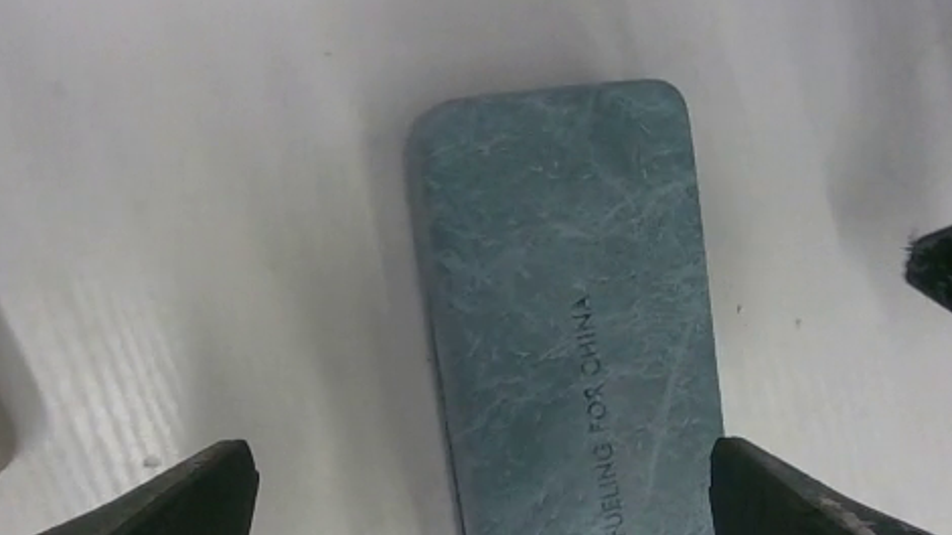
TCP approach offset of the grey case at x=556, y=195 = 0.060 m
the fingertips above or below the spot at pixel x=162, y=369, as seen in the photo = Below
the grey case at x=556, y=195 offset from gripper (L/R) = Right: 0.018 m
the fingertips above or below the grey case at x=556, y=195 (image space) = Below
